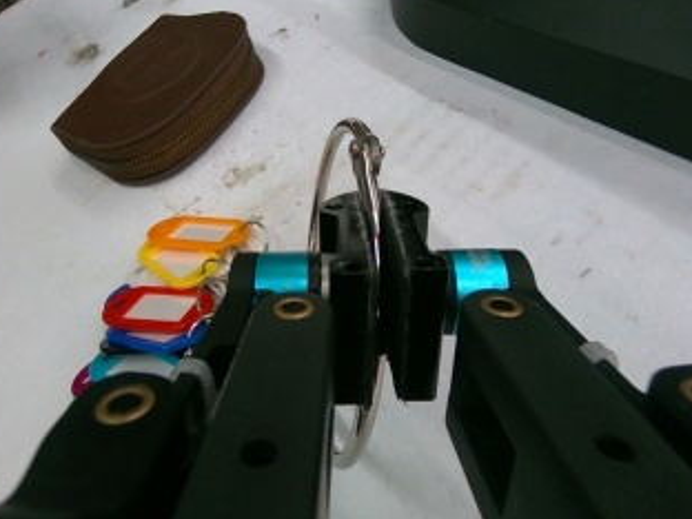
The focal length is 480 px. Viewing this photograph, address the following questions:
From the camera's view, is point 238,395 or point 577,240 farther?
point 577,240

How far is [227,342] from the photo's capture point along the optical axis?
78 mm

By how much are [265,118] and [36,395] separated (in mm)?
158

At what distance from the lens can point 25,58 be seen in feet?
1.185

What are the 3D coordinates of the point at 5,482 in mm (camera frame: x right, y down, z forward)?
(-119, 78, 164)

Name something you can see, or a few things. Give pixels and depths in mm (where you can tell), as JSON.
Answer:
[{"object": "ring", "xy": [355, 194]}, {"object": "tags", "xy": [176, 285], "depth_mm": 187}]

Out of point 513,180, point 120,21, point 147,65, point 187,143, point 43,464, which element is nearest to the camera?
point 43,464

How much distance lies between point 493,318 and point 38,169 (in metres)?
0.285

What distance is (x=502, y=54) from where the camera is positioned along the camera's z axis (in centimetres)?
20.1

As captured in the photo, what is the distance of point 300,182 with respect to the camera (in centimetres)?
20.9

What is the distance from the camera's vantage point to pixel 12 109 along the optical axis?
32.0cm

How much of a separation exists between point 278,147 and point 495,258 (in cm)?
15.5

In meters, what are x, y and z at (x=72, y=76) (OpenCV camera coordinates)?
(-0.188, -0.126, 0.323)

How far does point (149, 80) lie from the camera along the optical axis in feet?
0.774

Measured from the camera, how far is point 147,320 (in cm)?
16.8

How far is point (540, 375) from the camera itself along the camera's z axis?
0.062 meters

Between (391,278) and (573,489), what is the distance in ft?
0.161

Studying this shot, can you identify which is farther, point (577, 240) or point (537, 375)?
point (577, 240)
